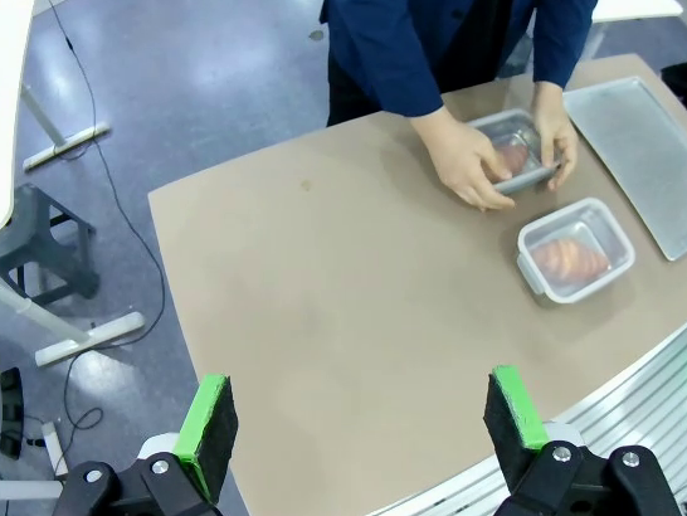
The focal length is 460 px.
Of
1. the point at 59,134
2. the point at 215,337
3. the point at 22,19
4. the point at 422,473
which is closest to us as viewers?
the point at 422,473

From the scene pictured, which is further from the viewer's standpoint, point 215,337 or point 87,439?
point 87,439

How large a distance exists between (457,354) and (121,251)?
4.895 ft

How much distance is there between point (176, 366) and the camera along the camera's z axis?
59.06 inches

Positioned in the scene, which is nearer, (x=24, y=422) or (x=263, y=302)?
(x=263, y=302)

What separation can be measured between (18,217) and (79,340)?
0.490 meters

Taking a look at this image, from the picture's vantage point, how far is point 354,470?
22.22 inches

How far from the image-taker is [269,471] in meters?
0.562

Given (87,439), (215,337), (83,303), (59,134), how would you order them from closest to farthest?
(215,337), (87,439), (83,303), (59,134)

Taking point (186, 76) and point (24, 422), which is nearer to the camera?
point (24, 422)

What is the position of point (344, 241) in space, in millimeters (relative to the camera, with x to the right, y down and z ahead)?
(1, -26, 695)

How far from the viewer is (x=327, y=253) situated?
68.7 cm

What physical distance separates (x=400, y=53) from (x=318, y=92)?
149.7 centimetres

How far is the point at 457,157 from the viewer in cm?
64.0

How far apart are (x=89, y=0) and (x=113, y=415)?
8.854 feet

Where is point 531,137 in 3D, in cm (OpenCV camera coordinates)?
(33.9, -21.8, 75.9)

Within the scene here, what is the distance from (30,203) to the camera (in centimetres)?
129.1

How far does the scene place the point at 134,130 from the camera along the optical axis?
192.7cm

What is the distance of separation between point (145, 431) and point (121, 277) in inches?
23.42

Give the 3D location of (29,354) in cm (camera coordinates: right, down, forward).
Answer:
(-125.9, 38.4, 149.8)

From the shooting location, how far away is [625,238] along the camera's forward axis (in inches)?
25.22

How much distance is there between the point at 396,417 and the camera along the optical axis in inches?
23.38

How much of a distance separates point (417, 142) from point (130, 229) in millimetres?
1370
